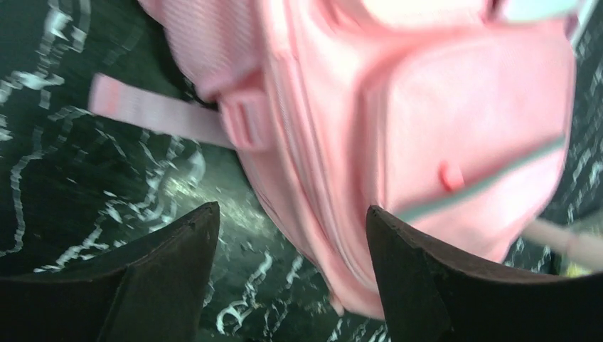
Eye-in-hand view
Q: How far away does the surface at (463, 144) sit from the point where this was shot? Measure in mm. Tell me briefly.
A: It's about 199 millimeters away.
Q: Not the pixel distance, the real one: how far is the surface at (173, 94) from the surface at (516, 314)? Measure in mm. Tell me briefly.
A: I'd say 234 millimeters.
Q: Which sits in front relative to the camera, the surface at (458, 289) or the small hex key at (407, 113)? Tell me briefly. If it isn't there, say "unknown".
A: unknown
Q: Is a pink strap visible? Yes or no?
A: yes
